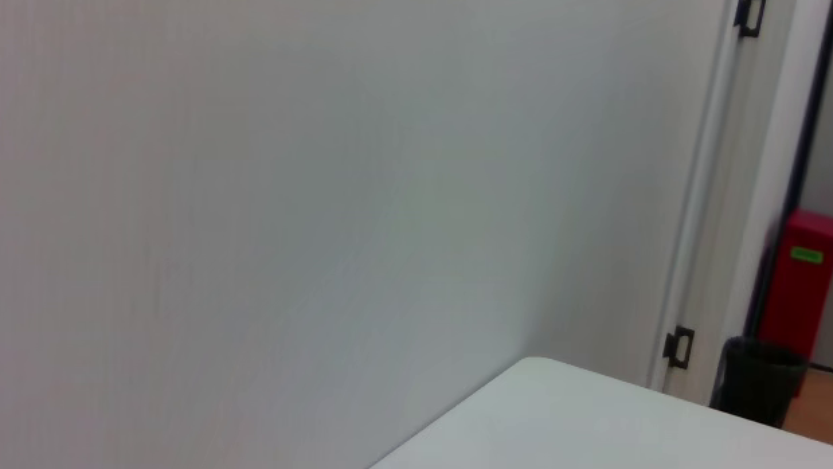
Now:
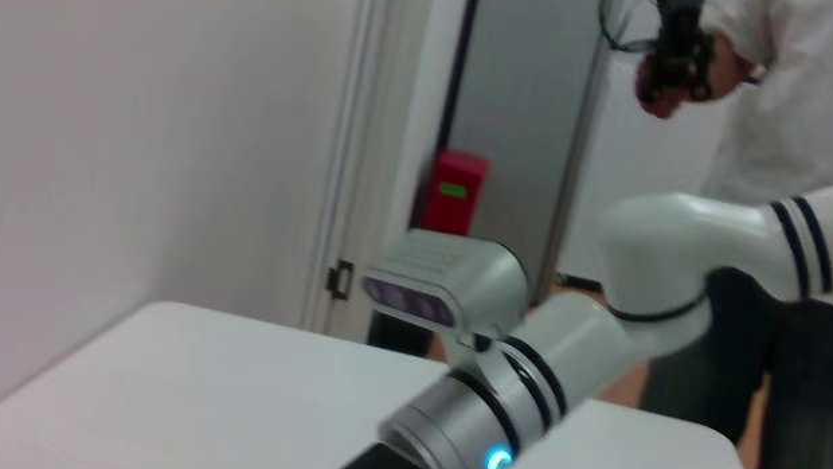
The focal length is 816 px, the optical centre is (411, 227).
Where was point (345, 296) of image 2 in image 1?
[685, 365]
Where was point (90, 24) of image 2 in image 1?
[498, 111]
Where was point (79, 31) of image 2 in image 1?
[490, 118]
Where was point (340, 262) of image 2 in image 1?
[679, 329]
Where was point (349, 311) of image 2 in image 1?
[689, 381]
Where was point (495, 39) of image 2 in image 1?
out of view
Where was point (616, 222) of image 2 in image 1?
out of view
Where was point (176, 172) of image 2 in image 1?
[551, 237]
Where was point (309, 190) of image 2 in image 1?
[659, 253]
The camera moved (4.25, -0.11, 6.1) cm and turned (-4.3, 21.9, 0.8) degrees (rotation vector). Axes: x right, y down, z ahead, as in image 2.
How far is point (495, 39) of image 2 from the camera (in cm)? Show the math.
Same point in image 1: out of view, so can't triangulate
Depth ≈ 304.7 cm
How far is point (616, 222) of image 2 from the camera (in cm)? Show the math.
Same point in image 1: out of view, so can't triangulate
Depth ≈ 48.6 cm
